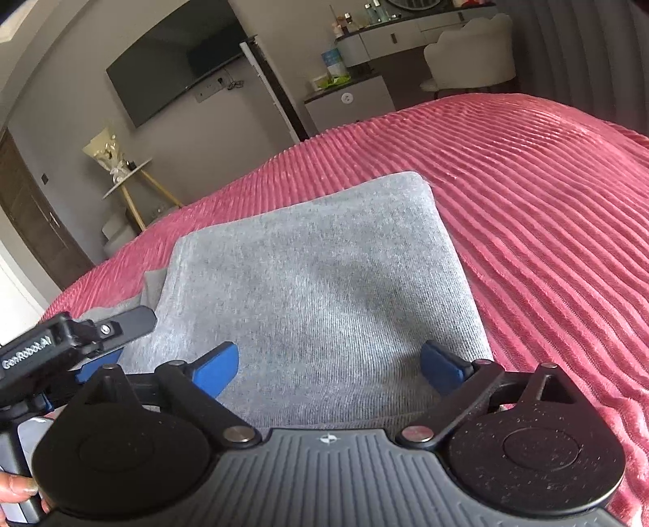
What's the range from the camera to the spot at pixel <156, 247>? A rough figure will do. Tell me briefly. Looks like 59 centimetres.
Tell me the distance between the spot at pixel <455, 330> and the spot at pixel <142, 213>. A rough figure will do. Tell me briefly. Roughly 264 centimetres in a straight line.
Work out how far the spot at pixel <565, 116> is from the spot at pixel <108, 113>. A rough figure will do. Tell me briefly. Looks like 269 centimetres.
Who's farther from the camera here, the spot at pixel <108, 113> or the spot at pixel <140, 412>? Tell me briefly. The spot at pixel <108, 113> is the farther one.
How far is the spot at pixel <565, 116> from me, looking through this camera? A rough figure will do. Tell me briefly. It's about 30 centimetres away.
Is the spot at pixel <410, 88> less than 330 centimetres from the camera? (Y/N) Y
